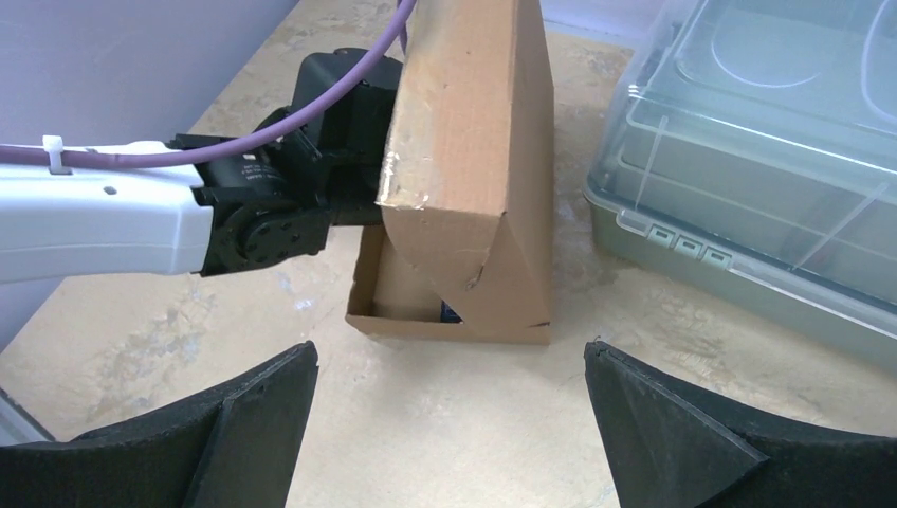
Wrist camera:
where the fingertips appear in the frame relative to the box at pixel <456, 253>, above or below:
below
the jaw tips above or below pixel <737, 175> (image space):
below
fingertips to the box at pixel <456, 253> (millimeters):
111
